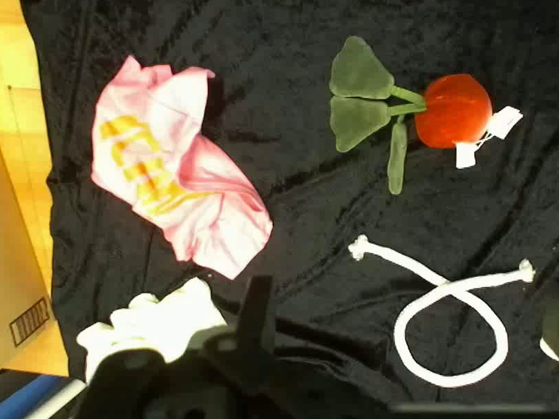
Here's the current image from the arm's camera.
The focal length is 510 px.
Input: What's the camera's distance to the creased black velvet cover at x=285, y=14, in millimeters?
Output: 582 mm
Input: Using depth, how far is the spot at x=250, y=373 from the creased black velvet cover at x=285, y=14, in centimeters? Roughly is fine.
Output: 54 cm
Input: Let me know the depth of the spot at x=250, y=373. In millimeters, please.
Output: 103 mm
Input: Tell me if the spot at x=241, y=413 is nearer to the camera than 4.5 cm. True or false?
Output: false
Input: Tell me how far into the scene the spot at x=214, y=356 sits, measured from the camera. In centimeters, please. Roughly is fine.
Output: 11 cm
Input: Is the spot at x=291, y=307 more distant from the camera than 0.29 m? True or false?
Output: true
